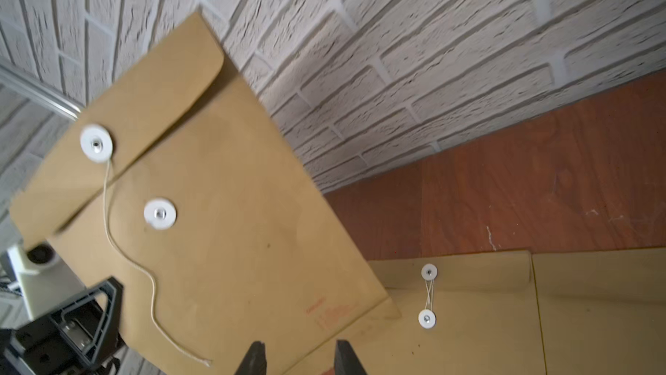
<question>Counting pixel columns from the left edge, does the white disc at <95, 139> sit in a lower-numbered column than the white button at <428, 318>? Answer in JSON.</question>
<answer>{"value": "yes"}</answer>
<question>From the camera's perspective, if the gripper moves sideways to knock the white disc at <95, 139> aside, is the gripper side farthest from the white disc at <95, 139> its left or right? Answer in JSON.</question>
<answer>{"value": "right"}</answer>
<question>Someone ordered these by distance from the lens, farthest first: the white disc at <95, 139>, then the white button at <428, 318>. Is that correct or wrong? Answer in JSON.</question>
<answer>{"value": "wrong"}</answer>
